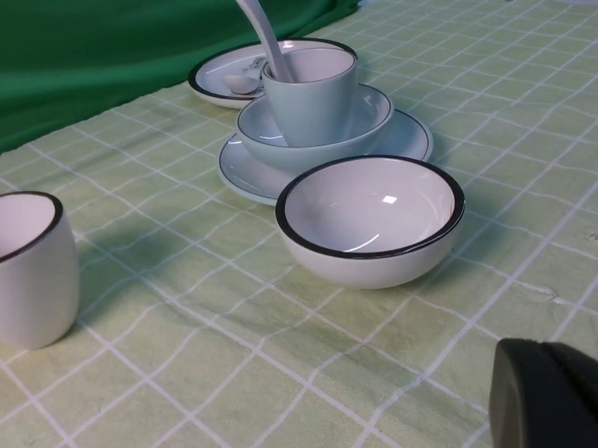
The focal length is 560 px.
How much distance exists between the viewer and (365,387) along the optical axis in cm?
29.1

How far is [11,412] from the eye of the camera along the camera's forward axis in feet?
1.014

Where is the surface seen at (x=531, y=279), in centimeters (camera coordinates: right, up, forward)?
(14.4, -3.4, 34.2)

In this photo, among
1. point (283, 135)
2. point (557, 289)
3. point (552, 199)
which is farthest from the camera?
point (283, 135)

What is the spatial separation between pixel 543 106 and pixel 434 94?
10.8 cm

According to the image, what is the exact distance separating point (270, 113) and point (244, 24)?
306 mm

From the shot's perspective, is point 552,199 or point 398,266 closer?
point 398,266

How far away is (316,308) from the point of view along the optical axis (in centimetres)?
34.4

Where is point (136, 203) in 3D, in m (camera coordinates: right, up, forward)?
(-0.133, 0.017, 0.472)

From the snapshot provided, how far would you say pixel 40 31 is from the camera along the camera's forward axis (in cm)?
58.4

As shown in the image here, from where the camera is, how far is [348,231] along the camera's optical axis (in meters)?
0.365

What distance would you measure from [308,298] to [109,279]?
14.1 centimetres

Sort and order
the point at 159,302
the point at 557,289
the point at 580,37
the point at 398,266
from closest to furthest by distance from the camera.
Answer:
the point at 398,266 < the point at 557,289 < the point at 159,302 < the point at 580,37

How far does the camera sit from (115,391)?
31.1 centimetres

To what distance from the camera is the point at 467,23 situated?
2.486 feet

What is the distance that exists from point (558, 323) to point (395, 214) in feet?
0.387

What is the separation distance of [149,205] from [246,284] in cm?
14.1

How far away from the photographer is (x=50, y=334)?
34.0 cm

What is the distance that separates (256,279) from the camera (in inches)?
14.68

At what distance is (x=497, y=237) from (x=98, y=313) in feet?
0.878

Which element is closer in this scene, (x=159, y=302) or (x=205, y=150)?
(x=159, y=302)

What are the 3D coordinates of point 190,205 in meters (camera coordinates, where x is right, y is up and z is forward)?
(-0.088, 0.015, 0.462)

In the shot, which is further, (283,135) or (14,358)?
(283,135)
